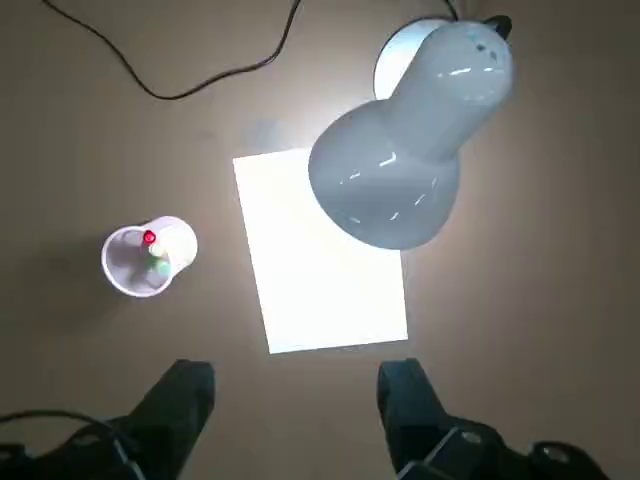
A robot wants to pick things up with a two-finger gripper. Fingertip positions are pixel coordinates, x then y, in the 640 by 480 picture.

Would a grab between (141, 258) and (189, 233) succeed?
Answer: Yes

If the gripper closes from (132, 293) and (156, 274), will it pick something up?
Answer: No

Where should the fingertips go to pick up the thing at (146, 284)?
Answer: [[154, 221], [170, 292]]

